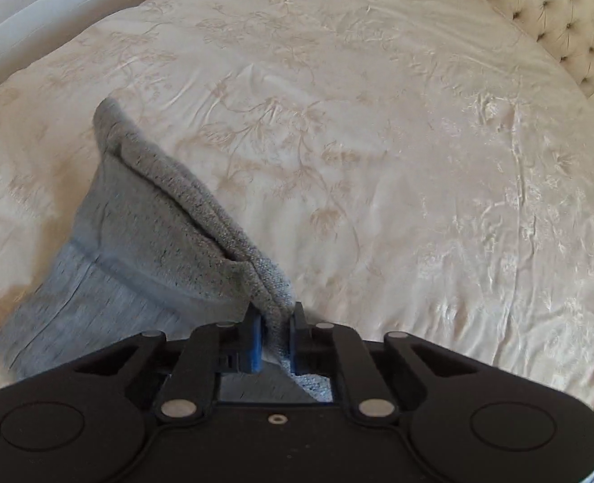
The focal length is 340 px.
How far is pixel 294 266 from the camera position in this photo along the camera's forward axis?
366 mm

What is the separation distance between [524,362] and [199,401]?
53.8 centimetres

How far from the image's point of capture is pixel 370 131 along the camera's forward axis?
0.485 meters

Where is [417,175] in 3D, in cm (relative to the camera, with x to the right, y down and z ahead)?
(18.3, -10.0, 47.9)

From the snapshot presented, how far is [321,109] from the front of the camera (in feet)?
1.548

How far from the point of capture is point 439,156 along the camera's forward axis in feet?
1.689

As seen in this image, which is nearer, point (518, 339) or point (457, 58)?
point (518, 339)

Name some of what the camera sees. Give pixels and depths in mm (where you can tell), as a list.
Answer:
- grey knit pants [132, 253]
- cream embroidered bedspread [366, 140]: 475 mm

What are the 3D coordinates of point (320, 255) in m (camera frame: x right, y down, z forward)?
(0.027, 0.016, 0.381)

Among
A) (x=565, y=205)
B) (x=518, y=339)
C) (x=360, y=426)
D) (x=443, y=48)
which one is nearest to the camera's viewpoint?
(x=360, y=426)

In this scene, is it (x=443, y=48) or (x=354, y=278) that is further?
(x=443, y=48)

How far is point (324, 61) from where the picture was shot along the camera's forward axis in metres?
0.530

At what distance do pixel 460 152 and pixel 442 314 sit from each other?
309 mm

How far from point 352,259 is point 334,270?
28 mm

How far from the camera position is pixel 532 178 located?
59.6 cm

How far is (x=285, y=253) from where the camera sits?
36.9 cm

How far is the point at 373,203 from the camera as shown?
431 mm

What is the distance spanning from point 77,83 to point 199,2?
1.047 ft
